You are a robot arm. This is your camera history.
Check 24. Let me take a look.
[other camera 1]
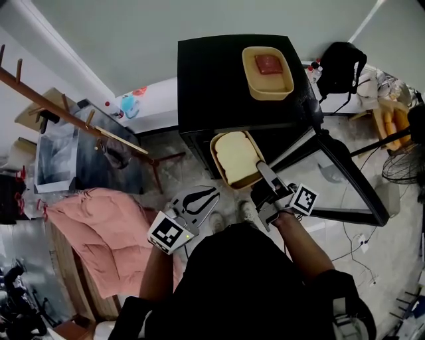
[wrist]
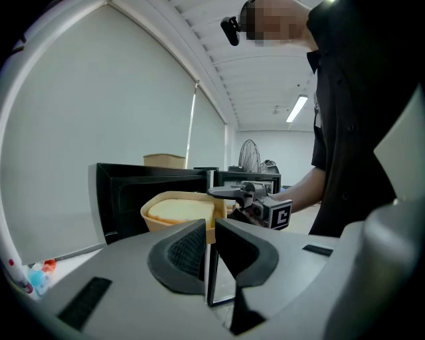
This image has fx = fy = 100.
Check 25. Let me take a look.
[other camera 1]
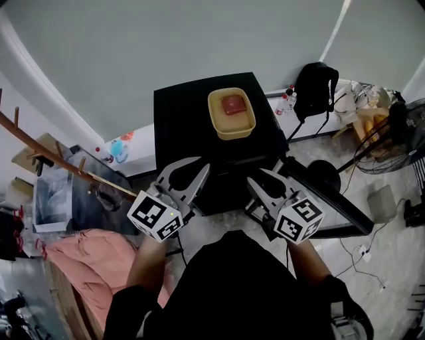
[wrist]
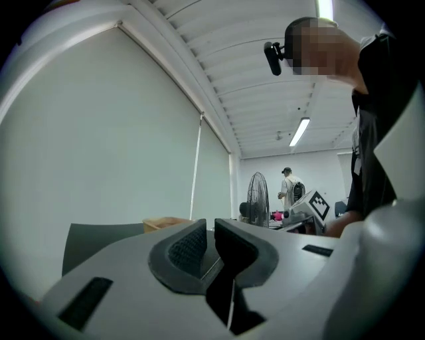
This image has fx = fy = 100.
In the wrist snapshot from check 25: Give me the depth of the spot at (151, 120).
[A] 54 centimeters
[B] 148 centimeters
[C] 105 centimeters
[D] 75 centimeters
[D] 75 centimeters
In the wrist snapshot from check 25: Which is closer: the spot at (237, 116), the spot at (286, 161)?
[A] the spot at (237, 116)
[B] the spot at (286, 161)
[A] the spot at (237, 116)
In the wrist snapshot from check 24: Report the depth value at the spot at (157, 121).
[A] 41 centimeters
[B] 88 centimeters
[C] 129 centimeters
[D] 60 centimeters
[B] 88 centimeters
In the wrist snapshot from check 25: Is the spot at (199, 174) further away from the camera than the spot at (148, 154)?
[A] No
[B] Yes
[B] Yes
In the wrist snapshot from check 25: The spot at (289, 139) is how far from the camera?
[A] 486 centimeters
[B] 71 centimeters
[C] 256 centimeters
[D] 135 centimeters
[C] 256 centimeters
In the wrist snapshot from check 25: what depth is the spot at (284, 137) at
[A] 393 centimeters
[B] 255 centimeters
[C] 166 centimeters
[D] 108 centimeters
[B] 255 centimeters
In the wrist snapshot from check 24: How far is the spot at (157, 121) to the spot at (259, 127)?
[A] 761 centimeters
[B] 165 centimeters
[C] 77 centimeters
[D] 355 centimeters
[D] 355 centimeters
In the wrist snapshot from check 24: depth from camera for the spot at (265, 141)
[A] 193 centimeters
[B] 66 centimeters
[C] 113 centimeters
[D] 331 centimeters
[D] 331 centimeters
